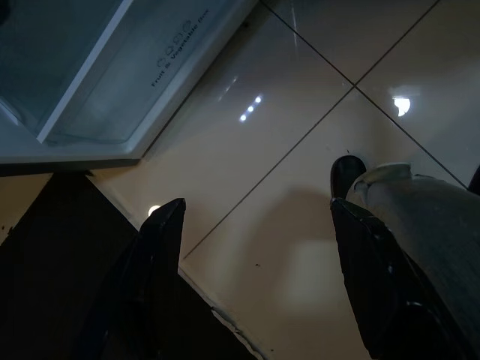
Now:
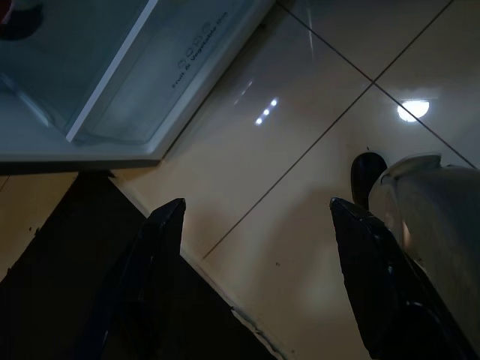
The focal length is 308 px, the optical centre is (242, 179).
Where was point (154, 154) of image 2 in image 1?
[134, 153]
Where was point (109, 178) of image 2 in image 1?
[87, 176]
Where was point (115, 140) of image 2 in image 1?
[91, 139]
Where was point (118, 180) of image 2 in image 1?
[96, 178]
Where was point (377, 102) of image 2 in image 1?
[358, 106]
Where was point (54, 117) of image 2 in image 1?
[25, 115]
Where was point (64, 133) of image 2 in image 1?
[35, 133]
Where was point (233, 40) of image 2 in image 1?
[215, 38]
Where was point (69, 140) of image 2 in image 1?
[40, 141]
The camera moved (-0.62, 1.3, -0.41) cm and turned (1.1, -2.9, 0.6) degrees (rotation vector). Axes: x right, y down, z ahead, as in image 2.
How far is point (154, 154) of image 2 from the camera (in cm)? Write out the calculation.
In image 1: (134, 153)
Lens distortion: small
Corrected for the turn = (134, 153) rotated by (-1.1, 2.9, -0.6) degrees = (151, 160)
Parallax in y = 160 − 154 = 6 px, too small to triangulate
Depth ≈ 61.8 cm
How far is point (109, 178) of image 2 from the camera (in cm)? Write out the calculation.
In image 1: (87, 176)
Lens distortion: small
Corrected for the turn = (87, 176) rotated by (-1.1, 2.9, -0.6) degrees = (106, 183)
Parallax in y = 183 − 178 = 5 px, too small to triangulate
Depth ≈ 70.3 cm
